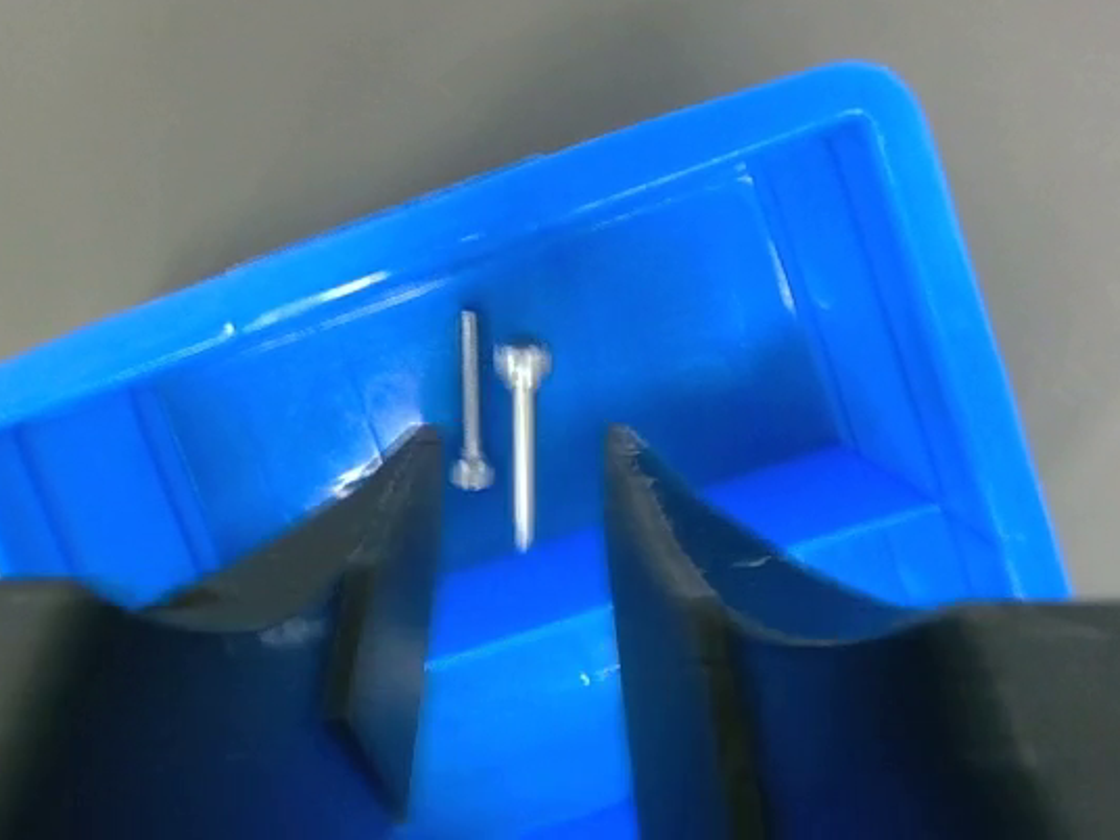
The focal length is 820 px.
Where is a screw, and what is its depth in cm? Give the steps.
Pixel: (525, 364)
Edges: (522, 345), (522, 550)
Size in pixels = 550 - 345 = 205 px
Real size ~ 5.8 cm
Distance = focal length * real size / size in pixels = 820 * 5.8 / 205 = 23.2 cm
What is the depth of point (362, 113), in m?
0.23
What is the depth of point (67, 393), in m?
0.15
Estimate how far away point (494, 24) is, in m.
0.23
